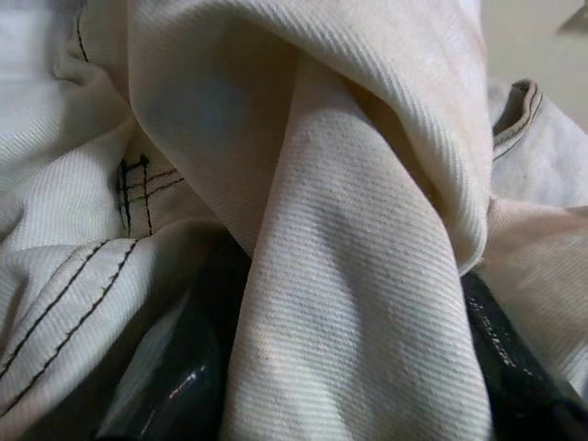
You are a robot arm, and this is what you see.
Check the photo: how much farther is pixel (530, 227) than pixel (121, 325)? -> 35 mm
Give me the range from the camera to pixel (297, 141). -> 60 mm
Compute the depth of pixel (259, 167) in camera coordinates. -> 72 mm
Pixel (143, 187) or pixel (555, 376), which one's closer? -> pixel (555, 376)
